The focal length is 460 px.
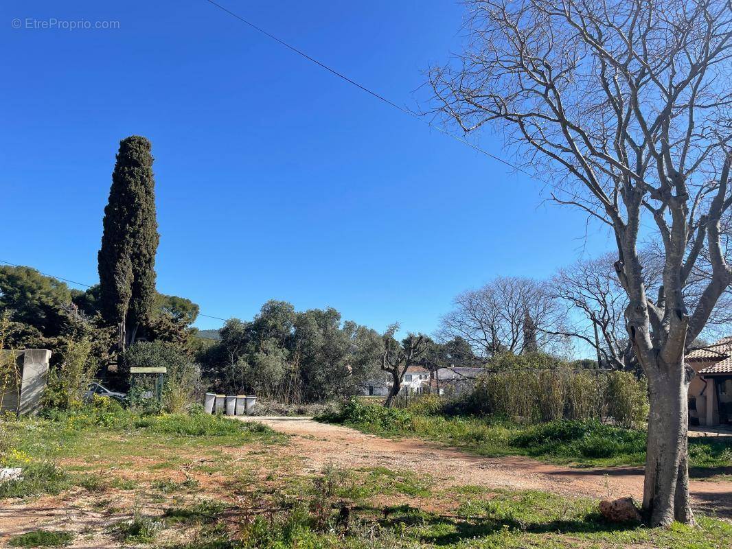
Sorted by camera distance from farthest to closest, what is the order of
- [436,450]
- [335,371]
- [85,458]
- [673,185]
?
1. [335,371]
2. [436,450]
3. [85,458]
4. [673,185]

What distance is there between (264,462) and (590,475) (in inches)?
228

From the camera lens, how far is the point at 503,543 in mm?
4023

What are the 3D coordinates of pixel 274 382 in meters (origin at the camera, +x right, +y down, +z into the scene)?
(-4.72, 5.56, 23.55)

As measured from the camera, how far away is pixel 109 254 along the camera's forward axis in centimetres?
2098

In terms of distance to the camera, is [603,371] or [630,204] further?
[603,371]

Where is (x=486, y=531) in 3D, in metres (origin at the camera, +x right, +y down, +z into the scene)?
(1.17, 2.49, 4.43)

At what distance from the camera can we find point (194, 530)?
4270 millimetres

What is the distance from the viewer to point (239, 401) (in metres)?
19.8

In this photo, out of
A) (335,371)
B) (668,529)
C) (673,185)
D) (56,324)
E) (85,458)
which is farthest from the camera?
(335,371)

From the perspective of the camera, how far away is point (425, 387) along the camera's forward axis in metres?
22.8

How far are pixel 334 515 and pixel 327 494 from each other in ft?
2.18

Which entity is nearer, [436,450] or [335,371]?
[436,450]

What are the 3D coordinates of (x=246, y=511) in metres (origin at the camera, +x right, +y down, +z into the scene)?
(-1.26, 2.50, 4.82)

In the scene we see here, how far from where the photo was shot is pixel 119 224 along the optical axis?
21.3 metres

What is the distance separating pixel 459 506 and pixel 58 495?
4.70 metres

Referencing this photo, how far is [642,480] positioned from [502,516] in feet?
13.5

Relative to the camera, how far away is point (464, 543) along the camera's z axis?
3.99 metres

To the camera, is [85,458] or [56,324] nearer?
[85,458]

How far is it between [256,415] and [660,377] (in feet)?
58.5

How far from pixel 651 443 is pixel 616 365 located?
24.1 metres

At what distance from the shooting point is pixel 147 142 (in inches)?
897

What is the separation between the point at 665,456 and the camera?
4754 mm
